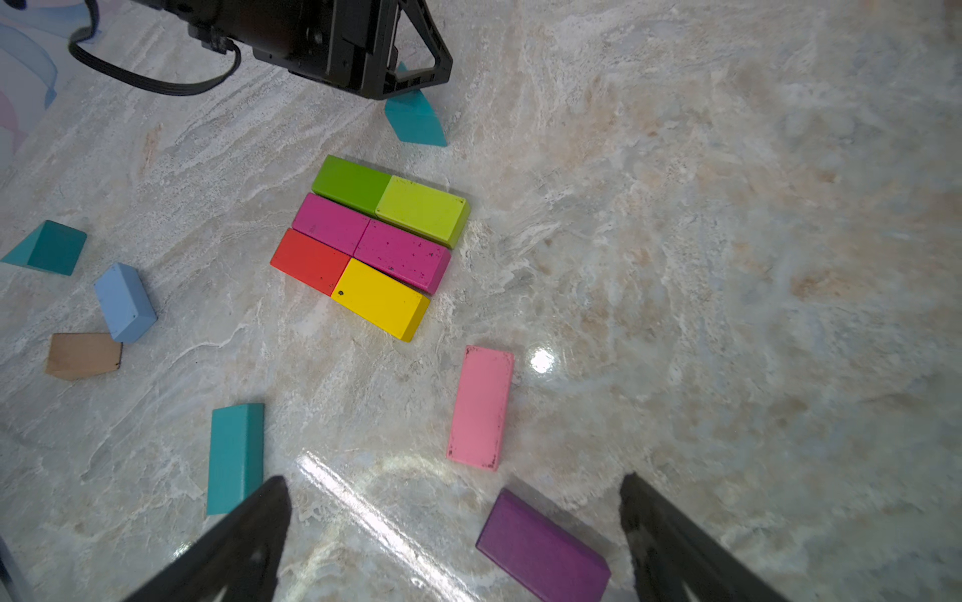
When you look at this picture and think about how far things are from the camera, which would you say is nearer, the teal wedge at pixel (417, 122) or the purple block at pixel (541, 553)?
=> The purple block.
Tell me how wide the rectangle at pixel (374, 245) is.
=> 29 millimeters.
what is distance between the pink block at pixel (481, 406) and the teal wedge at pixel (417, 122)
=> 188 millimeters.
